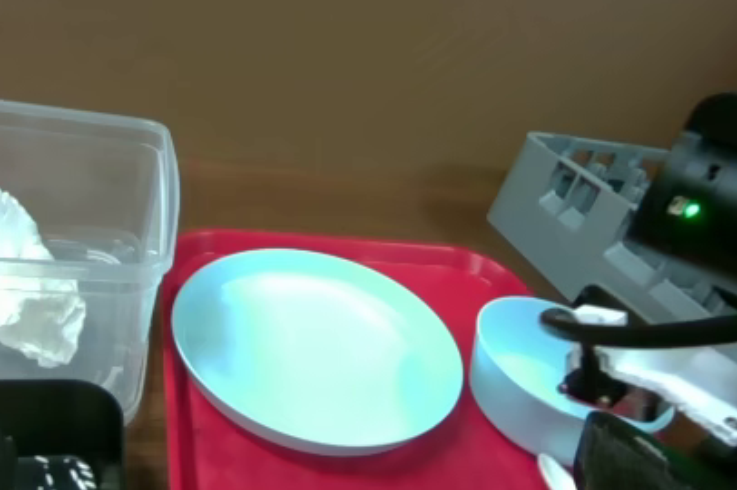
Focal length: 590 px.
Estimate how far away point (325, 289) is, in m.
0.444
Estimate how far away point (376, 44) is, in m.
0.600
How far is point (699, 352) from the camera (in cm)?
25.3
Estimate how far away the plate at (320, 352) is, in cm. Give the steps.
Real size ≈ 18.1 cm
Edges: (175, 306), (456, 399)
Apparent size = √((456 − 175)² + (399 − 306)²) = 296 px
Depth = focal length × real size ÷ apparent size = 590 × 18.1 ÷ 296 = 36.1 cm
